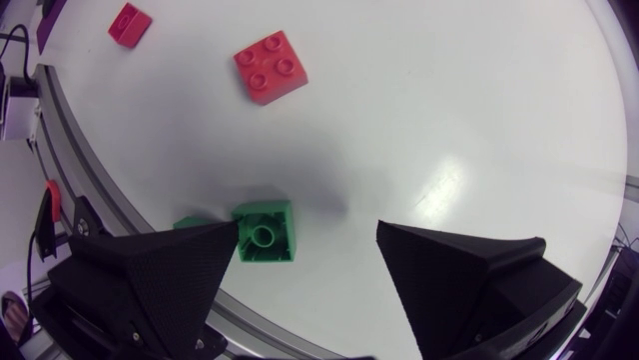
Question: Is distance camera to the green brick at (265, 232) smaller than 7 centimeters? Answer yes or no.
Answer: No.

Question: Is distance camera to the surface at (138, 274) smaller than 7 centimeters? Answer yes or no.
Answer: Yes.

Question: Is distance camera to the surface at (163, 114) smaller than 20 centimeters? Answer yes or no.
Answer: Yes.

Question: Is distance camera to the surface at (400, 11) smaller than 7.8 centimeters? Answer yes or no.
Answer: No.

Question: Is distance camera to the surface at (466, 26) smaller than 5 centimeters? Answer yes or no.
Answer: No.

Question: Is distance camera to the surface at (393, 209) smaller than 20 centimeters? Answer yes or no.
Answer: Yes.

